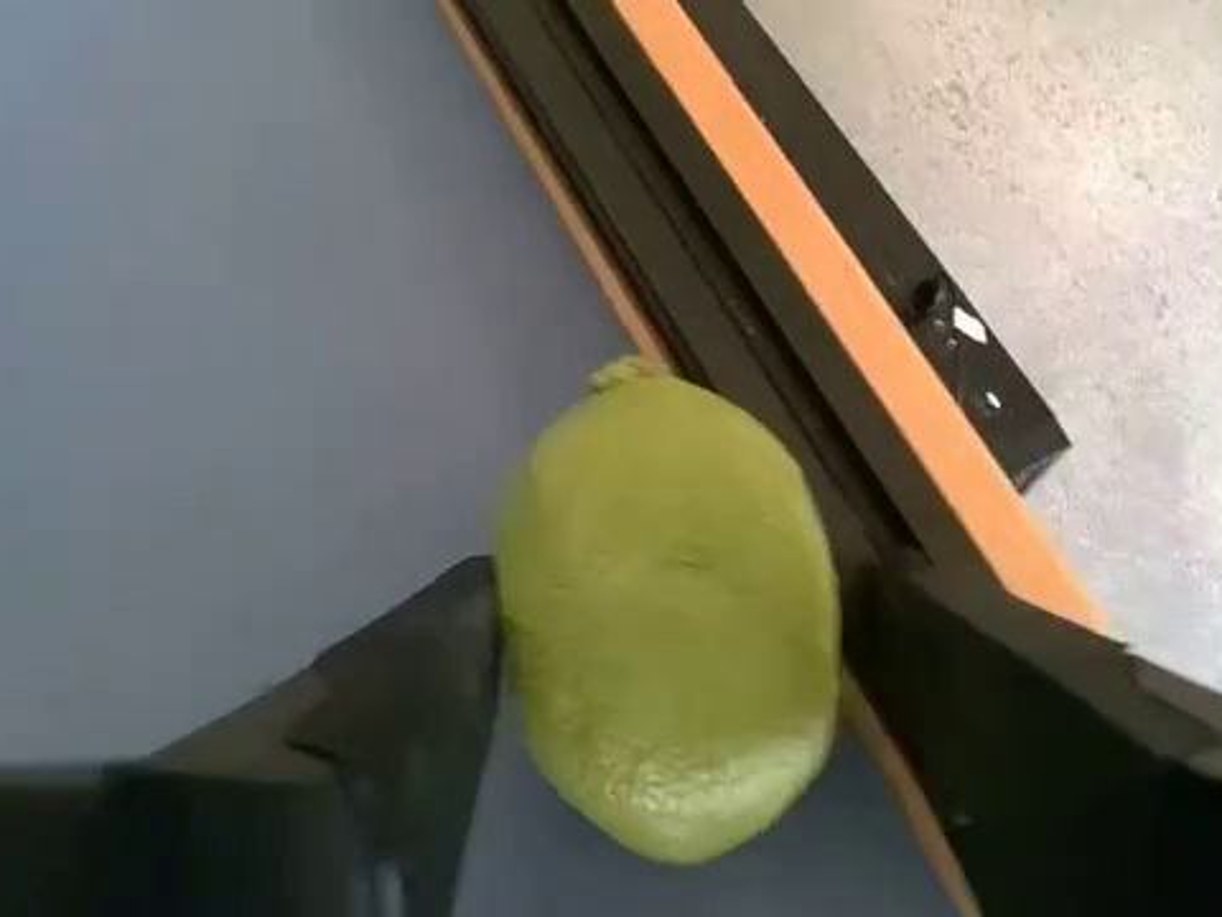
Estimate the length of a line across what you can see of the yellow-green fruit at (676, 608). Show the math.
Actual span: about 3.8 cm
Endpoints: (511, 643), (833, 577)
Apparent span = sqrt((833 - 511)^2 + (643 - 577)^2) = 329 px
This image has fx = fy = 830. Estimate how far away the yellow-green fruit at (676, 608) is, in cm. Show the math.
Distance from the camera = focal length * actual span / apparent span = 830 * 3.8 / 329 = 9.6 cm
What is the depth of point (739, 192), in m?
0.123
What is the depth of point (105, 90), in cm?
16.7
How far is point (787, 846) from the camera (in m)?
0.119
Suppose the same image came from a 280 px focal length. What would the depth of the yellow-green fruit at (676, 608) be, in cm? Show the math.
Distance from the camera = focal length * actual span / apparent span = 280 * 3.8 / 329 = 3.2 cm
